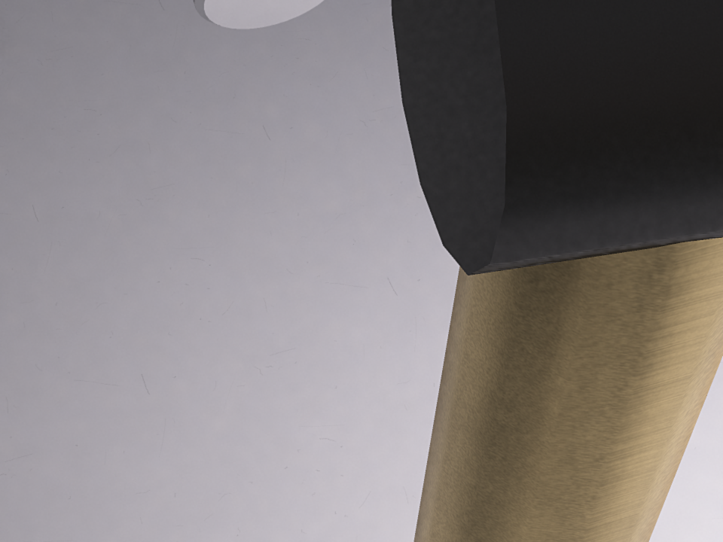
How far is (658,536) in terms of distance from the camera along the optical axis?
3.160 ft

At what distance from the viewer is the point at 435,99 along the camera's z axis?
36.5cm

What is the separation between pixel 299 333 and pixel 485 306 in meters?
0.66

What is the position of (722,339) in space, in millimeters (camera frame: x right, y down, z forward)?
(87, 16, 417)

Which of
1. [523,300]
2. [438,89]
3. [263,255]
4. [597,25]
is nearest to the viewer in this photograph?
[597,25]

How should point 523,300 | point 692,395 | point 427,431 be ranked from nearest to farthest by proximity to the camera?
point 523,300, point 692,395, point 427,431

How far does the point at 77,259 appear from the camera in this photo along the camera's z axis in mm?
1110

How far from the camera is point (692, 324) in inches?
15.55

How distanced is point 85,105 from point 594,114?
36.95 inches

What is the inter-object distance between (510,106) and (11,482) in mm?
722

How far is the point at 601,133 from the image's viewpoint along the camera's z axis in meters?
0.32

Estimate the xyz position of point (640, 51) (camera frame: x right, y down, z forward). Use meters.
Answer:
(0.051, -0.040, 0.315)

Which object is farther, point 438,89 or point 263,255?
point 263,255

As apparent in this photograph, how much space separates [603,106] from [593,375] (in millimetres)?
106

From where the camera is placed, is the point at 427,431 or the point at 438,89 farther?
the point at 427,431

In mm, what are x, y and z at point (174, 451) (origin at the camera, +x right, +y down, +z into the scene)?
(-108, 104, 1000)

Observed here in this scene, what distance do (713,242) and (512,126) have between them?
0.08 metres

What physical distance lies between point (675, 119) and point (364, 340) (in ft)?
2.46

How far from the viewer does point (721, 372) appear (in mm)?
1052

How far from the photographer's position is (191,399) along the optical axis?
1.03m

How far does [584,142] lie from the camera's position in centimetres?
31.9

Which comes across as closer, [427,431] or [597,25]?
[597,25]

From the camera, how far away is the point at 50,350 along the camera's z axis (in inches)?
41.48
